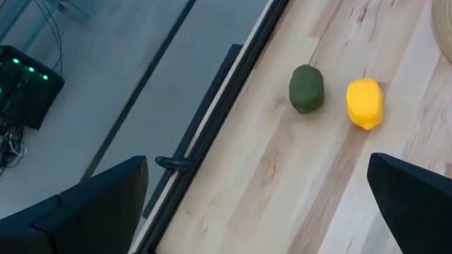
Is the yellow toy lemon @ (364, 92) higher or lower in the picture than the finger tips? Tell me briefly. The yellow toy lemon @ (364, 92) is higher in the picture.
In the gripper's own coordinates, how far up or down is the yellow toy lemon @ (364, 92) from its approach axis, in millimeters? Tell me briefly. It's 53 mm down in the gripper's frame.
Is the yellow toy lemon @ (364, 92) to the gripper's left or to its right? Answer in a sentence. To line up with the yellow toy lemon @ (364, 92), the gripper must shift right.
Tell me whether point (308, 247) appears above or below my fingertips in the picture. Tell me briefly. In the picture, point (308, 247) is below the fingertips.
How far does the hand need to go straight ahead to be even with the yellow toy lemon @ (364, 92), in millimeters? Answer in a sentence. The remaining forward travel before the fingers are even with the yellow toy lemon @ (364, 92) is 289 mm.
